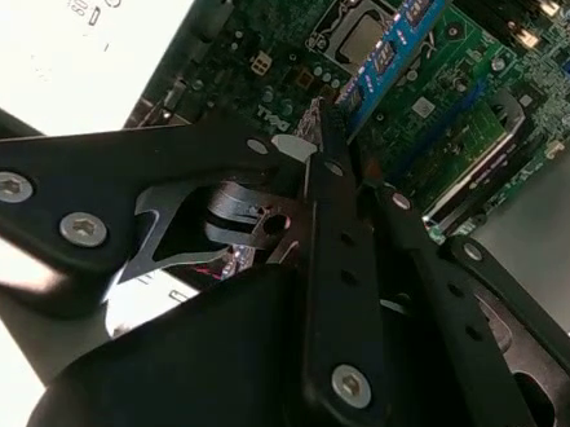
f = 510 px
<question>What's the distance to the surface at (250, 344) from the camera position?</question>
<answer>0.075 meters</answer>
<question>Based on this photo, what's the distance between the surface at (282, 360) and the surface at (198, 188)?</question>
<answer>0.048 meters</answer>
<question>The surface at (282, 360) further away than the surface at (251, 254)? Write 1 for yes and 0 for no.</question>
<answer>0</answer>
